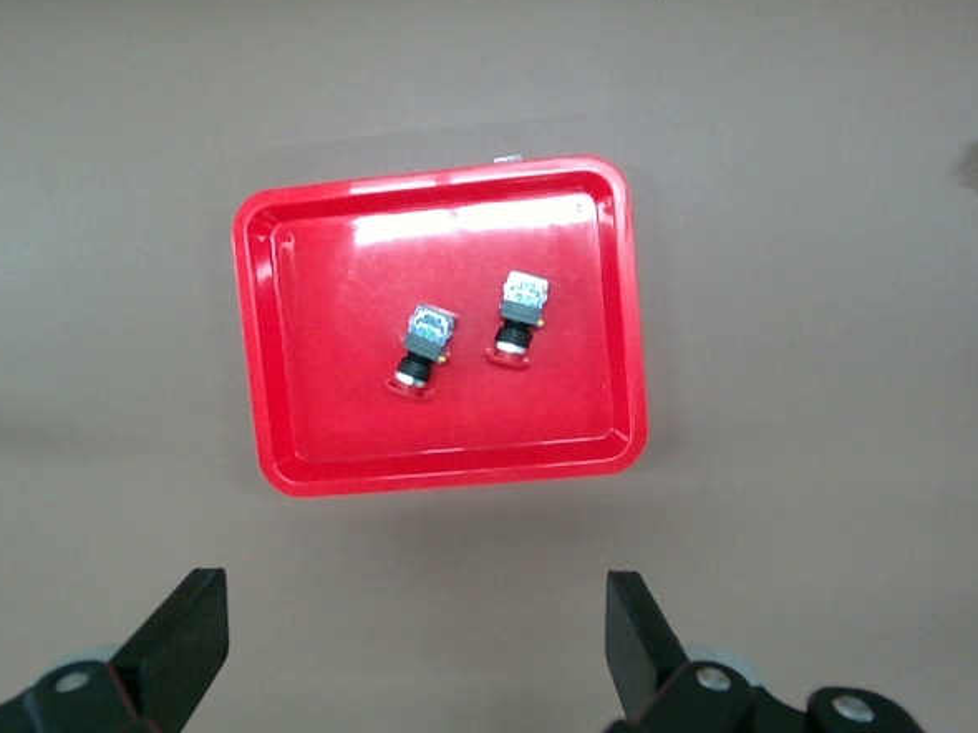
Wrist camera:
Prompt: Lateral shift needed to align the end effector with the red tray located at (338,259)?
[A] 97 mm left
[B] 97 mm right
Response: A

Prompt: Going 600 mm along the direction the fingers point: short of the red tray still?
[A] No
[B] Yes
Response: A

